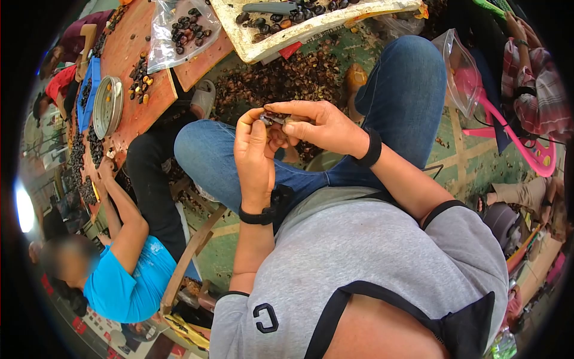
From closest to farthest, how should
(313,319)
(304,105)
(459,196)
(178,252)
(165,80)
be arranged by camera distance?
(313,319)
(304,105)
(165,80)
(178,252)
(459,196)

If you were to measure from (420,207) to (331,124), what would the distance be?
211 millimetres

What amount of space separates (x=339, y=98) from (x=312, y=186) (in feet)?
1.451

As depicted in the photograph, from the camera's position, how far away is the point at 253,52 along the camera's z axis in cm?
28.6

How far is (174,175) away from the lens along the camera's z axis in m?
0.880

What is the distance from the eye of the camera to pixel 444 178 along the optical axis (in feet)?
2.365

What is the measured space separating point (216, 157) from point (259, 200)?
0.146m

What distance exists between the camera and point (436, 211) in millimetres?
247

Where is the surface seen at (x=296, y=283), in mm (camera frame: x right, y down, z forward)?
(-3, 119, 191)

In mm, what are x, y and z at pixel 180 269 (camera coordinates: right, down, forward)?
(-430, 317, 505)

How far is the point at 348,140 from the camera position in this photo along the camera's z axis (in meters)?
0.235

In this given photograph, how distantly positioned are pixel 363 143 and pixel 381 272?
0.169 metres

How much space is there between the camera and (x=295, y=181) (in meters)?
0.422

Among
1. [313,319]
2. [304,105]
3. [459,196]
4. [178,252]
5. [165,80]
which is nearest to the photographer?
[313,319]

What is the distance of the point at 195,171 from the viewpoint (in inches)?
13.58

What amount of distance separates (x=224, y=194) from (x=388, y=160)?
0.319 meters

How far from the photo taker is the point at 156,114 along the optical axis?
14.28 inches

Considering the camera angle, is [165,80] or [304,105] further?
[165,80]

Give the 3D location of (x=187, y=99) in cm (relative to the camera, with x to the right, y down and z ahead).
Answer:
(-51.7, -37.9, 67.3)

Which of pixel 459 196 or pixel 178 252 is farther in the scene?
pixel 459 196

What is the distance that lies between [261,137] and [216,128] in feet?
0.594

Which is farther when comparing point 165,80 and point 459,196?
point 459,196

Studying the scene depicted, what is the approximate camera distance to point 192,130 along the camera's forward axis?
0.331 meters
